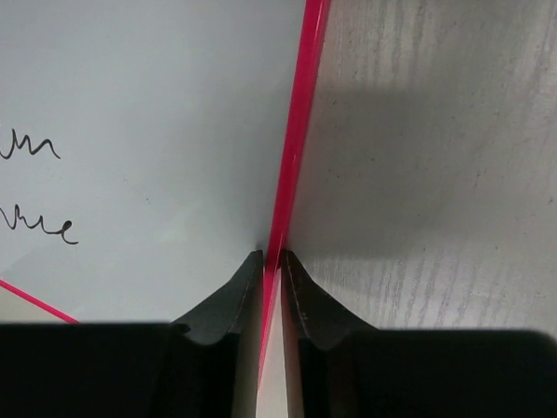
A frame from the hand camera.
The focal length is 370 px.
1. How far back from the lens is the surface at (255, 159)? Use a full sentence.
From the lens, the surface at (255, 159) is about 0.138 m away.
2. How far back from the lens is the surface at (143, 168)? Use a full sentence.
From the lens, the surface at (143, 168) is about 0.164 m away.
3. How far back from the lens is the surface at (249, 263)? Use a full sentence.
From the lens, the surface at (249, 263) is about 0.126 m away.
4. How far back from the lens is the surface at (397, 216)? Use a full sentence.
From the lens, the surface at (397, 216) is about 0.124 m away.
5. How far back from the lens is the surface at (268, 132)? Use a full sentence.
From the lens, the surface at (268, 132) is about 0.131 m away.
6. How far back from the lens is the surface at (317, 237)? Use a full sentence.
From the lens, the surface at (317, 237) is about 0.141 m away.
